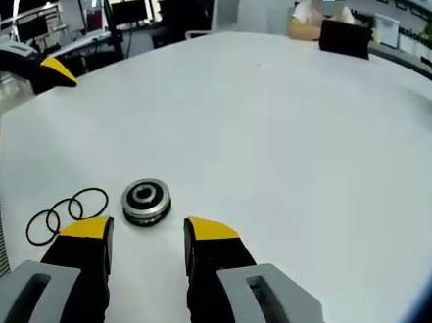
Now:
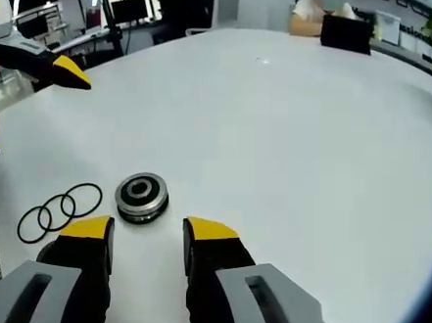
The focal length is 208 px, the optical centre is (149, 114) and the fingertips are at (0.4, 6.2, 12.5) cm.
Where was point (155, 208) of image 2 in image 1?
[158, 212]
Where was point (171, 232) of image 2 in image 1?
[174, 234]
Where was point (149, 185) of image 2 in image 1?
[153, 190]
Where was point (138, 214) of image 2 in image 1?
[143, 217]
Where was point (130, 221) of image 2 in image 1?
[136, 224]
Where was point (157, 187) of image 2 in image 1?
[160, 192]
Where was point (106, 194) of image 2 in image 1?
[112, 198]
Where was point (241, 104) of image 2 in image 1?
[241, 110]
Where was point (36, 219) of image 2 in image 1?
[45, 222]
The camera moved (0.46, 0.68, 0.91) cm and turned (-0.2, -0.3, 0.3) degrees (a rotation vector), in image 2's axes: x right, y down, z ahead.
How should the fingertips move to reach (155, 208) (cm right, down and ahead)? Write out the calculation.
Same point in image 1: (158, 212)
Lens distortion: small
With the camera's turn undone = (158, 212) rotated by (0.2, 0.3, -0.3) degrees = (160, 211)
Parallax in x = 160 - 155 = 5 px, too small to triangulate
Depth ≈ 14.1 cm
Right of the camera ≈ 0.5 cm
Down from the camera ≈ 6.9 cm
From the fingertips = (right, down, depth) - fingertips = (0.5, 6.9, 14.1) - (0.4, 6.2, 12.5) = (0.1, 0.7, 1.6) cm
If I closed now, would that point be between the fingertips? no
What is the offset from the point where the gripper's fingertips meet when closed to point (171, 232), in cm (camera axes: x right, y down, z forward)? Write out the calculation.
Same point in image 1: (174, 234)
Lens distortion: too large to triangulate
Depth ≈ 13.5 cm
Right of the camera ≈ 1.7 cm
Down from the camera ≈ 8.7 cm
From the fingertips = (right, down, depth) - fingertips = (1.7, 8.7, 13.5) - (0.4, 6.2, 12.5) = (1.3, 2.5, 1.0) cm
If I closed now, would that point be between the fingertips? no
